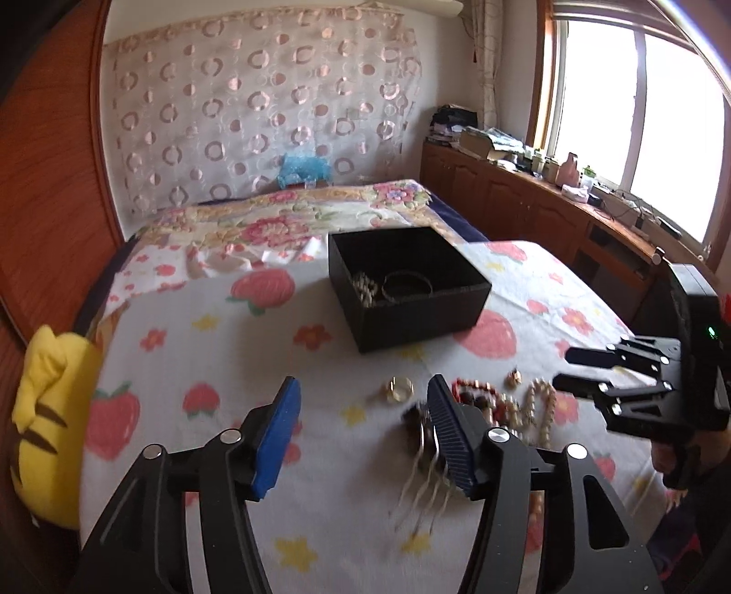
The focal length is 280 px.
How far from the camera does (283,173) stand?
5.878 ft

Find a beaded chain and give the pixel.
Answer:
(366, 287)

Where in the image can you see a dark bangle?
(407, 286)

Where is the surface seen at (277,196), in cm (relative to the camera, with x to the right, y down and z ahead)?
(-43.2, -56.2, 125.4)

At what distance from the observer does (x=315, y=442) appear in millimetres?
183

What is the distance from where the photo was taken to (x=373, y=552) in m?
0.125

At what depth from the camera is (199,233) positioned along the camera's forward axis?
97.6 cm

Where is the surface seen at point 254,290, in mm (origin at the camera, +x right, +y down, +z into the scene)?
(-126, -24, 305)

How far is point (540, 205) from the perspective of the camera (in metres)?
1.198

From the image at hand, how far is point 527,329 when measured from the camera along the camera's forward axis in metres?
0.282

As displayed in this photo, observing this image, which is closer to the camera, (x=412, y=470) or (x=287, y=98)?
(x=412, y=470)

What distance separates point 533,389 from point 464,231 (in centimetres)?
102.2

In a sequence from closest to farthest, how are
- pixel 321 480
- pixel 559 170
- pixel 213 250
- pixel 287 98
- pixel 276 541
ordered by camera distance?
pixel 276 541, pixel 321 480, pixel 213 250, pixel 559 170, pixel 287 98

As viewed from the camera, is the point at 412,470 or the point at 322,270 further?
the point at 322,270

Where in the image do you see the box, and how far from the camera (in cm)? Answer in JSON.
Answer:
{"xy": [411, 311], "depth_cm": 22.6}

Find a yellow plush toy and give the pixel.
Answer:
[50, 411]

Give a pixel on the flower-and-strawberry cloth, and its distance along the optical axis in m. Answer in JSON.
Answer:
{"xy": [238, 347], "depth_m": 0.241}

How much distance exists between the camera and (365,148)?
1858 millimetres

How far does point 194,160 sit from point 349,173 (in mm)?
1162

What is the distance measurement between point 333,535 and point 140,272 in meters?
0.911

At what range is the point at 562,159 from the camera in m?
1.325

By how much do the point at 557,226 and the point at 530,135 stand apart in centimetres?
88.4
